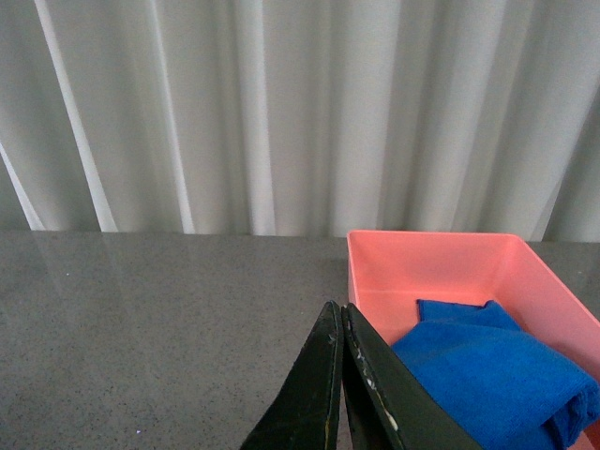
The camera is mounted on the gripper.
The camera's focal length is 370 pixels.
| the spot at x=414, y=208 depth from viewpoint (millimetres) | 730 |
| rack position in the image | Not visible |
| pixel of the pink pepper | No pink pepper visible |
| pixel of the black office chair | Not visible |
